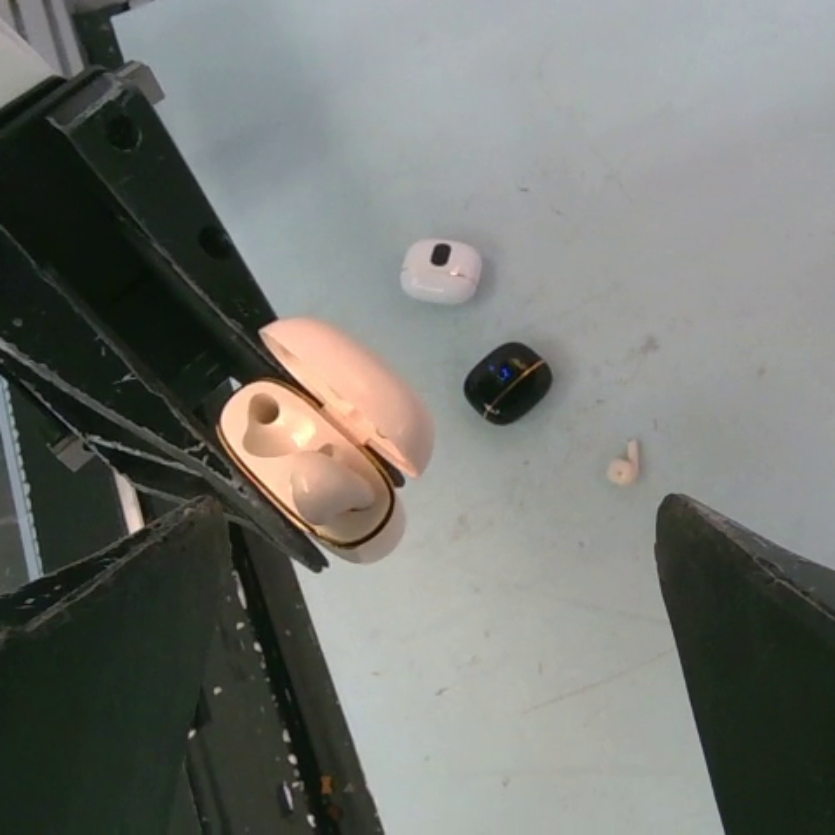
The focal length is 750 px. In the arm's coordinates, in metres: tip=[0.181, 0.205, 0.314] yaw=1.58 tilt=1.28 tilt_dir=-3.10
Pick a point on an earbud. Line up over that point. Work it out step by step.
Earbud: at (331, 491)
Going straight down, the gripper lands at: (505, 655)
Gap right in the image: about -0.025 m
Gap up in the image: about 0.008 m
Image right, in the arm's axes = (cos(yaw), sin(yaw)) = (cos(1.58), sin(1.58)) = (-0.009, 1.000)
Image up, in the arm's axes = (-sin(yaw), cos(yaw)) = (-1.000, -0.009)
Move = gap right * image right + gap up * image up = -0.025 * (-0.009, 1.000) + 0.008 * (-1.000, -0.009) = (-0.008, -0.025) m
Goal = tip + move = (0.181, 0.205) + (-0.008, -0.025) = (0.173, 0.180) m
Length of the move = sqrt((-0.008)^2 + (-0.025)^2) = 0.026 m
Already lined up (within 0.02 m)? 0.026 >= 0.02, so no
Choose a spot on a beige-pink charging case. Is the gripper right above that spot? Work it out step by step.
Beige-pink charging case: at (362, 421)
Going straight down, the gripper lands at: (505, 655)
Gap right in the image: about -0.017 m
Gap up in the image: about 0.022 m
Image right, in the arm's axes = (cos(yaw), sin(yaw)) = (cos(1.58), sin(1.58)) = (-0.009, 1.000)
Image up, in the arm's axes = (-sin(yaw), cos(yaw)) = (-1.000, -0.009)
Move = gap right * image right + gap up * image up = -0.017 * (-0.009, 1.000) + 0.022 * (-1.000, -0.009) = (-0.022, -0.017) m
Goal = tip + move = (0.181, 0.205) + (-0.022, -0.017) = (0.159, 0.188) m
Length of the move = sqrt((-0.022)^2 + (-0.017)^2) = 0.028 m
Lined up (within 0.02 m)? 0.028 >= 0.02, so no
